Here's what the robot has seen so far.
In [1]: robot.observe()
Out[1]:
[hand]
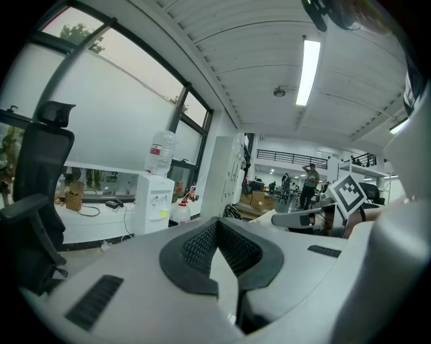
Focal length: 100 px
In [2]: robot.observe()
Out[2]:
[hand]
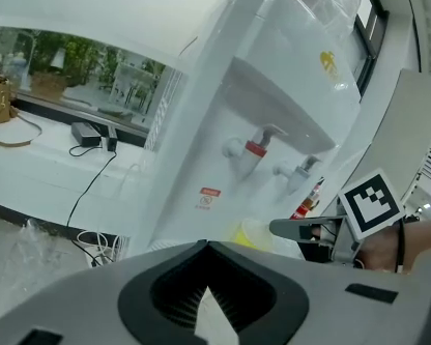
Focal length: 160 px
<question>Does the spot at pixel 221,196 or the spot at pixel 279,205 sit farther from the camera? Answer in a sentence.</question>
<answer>The spot at pixel 279,205 is deeper.</answer>
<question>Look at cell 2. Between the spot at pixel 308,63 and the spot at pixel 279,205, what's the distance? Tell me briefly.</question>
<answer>About 0.25 metres, straight-line.</answer>
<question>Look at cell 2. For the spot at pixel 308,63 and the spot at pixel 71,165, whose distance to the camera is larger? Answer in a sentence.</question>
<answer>The spot at pixel 71,165 is further away.</answer>
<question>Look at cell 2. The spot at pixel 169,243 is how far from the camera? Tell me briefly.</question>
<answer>0.25 metres or so.</answer>
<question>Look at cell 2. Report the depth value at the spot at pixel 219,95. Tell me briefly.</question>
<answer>0.16 metres.</answer>
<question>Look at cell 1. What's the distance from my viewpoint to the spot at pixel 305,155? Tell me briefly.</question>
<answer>Roughly 6.00 metres from the viewpoint.</answer>
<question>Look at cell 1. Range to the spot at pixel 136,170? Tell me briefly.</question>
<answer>Roughly 1.20 metres.</answer>
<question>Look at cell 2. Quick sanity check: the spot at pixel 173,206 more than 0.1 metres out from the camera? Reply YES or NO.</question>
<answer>YES</answer>
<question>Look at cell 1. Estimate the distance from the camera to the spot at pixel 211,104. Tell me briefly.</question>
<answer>Roughly 2.24 metres from the viewpoint.</answer>
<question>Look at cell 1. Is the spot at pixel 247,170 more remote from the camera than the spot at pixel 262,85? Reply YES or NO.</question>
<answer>YES</answer>
